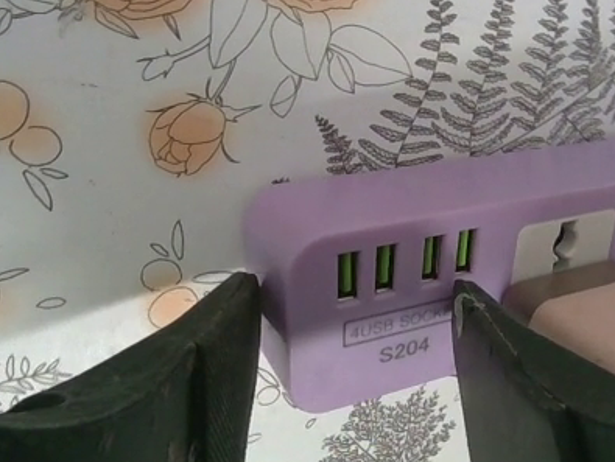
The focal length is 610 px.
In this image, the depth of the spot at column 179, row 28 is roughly 5 inches.
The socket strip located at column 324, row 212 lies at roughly 5 inches from the camera.
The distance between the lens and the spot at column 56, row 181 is 5 inches.
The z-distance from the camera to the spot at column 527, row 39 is 7 inches.
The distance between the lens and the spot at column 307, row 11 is 6 inches.
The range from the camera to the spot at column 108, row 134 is 5 inches.
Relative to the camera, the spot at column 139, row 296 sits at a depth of 6 inches.
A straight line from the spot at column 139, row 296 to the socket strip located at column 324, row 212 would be 2 inches long.
